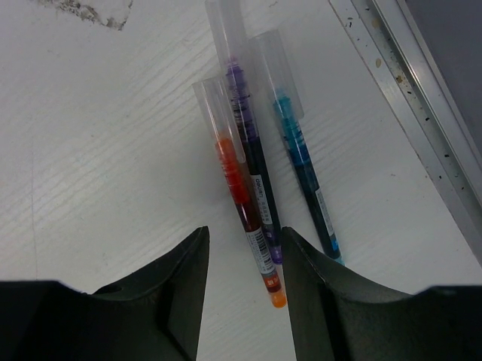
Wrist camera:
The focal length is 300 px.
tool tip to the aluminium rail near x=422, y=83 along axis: 6 centimetres
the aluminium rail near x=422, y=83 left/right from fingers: 10 centimetres to the right
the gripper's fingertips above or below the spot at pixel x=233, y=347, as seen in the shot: above
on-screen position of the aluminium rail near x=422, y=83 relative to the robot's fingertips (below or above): above
